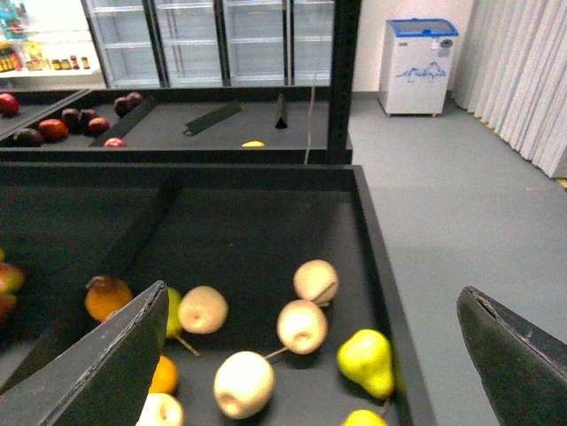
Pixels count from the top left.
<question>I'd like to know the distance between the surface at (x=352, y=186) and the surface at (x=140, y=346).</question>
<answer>About 91.3 cm.</answer>
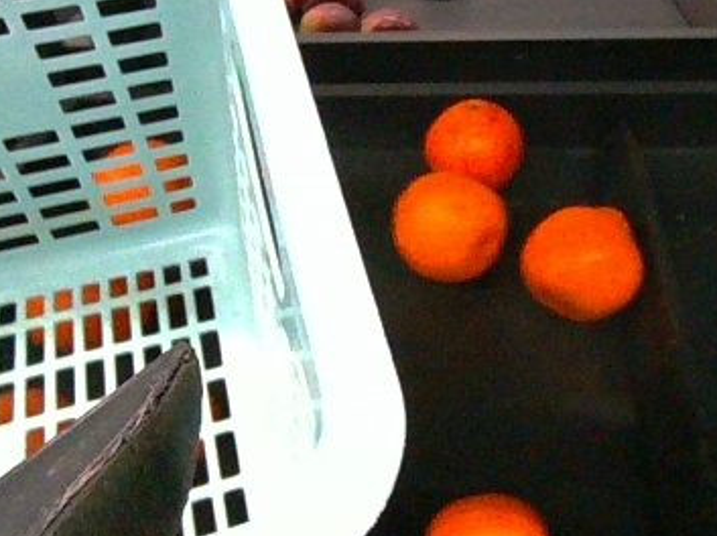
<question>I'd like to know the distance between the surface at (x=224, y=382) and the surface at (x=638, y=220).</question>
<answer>About 37.3 cm.</answer>
